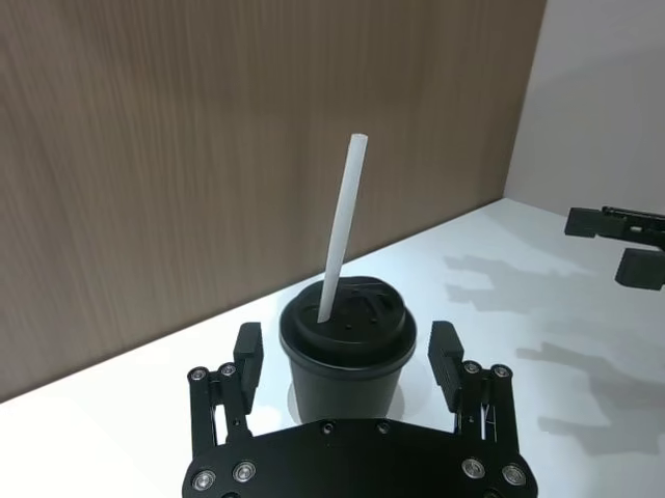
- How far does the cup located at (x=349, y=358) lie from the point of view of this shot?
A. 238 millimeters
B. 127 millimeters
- A
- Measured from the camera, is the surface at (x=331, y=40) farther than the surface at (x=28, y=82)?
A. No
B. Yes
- B
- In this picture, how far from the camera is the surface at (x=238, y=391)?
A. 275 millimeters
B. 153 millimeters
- B
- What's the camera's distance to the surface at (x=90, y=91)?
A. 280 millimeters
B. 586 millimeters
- A
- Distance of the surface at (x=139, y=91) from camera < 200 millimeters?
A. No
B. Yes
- A
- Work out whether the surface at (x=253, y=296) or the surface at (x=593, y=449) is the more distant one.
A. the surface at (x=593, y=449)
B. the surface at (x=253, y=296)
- B
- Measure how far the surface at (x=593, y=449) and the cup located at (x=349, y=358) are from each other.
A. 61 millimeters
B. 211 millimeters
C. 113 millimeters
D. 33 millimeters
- B
